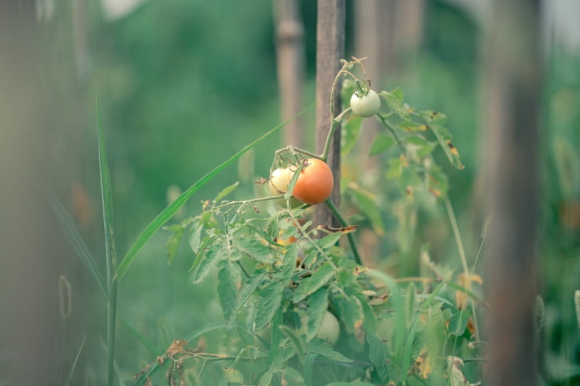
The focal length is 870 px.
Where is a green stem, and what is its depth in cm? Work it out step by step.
Position in the image: (246, 201)
Edges: (208, 206), (283, 196)
Size in pixels = sqrt((283 - 208)^2 + (206 - 196)^2) = 76 px
Real size: about 7.9 cm
Depth = focal length * real size / size in pixels = 870 * 7.9 / 76 = 90.4 cm
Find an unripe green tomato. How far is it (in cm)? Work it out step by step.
Position in the image: (282, 186)
Edges: (276, 169), (290, 207)
Size in pixels = sqrt((290 - 276)^2 + (207 - 169)^2) = 40 px
Real size: about 4.4 cm
Depth = focal length * real size / size in pixels = 870 * 4.4 / 40 = 95.7 cm
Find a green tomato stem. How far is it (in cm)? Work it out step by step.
Position in the image: (345, 225)
Edges: (329, 198), (362, 264)
Size in pixels = sqrt((362 - 329)^2 + (264 - 198)^2) = 74 px
Real size: about 8.4 cm
Depth = focal length * real size / size in pixels = 870 * 8.4 / 74 = 98.8 cm
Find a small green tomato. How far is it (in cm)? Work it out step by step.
Position in the image: (324, 328)
Edges: (300, 321), (340, 331)
Size in pixels = sqrt((340 - 300)^2 + (331 - 321)^2) = 41 px
Real size: about 4.5 cm
Depth = focal length * real size / size in pixels = 870 * 4.5 / 41 = 95.5 cm
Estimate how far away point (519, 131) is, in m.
0.78
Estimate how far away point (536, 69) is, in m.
0.77
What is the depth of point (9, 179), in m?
0.89
